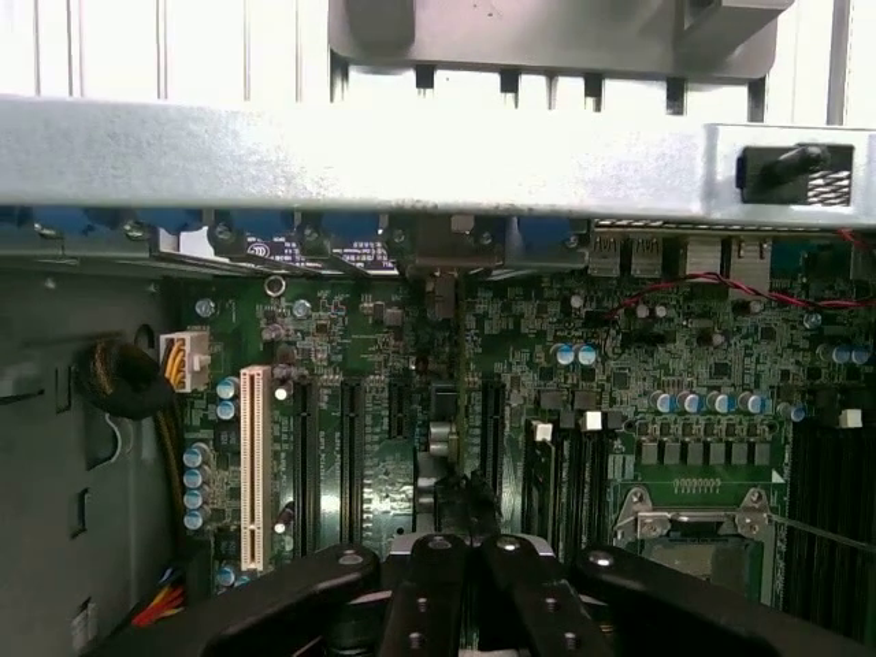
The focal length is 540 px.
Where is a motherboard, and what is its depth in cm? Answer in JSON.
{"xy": [627, 411], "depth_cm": 24.1}
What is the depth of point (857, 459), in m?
0.24
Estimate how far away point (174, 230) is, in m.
0.12
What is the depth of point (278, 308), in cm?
23.3
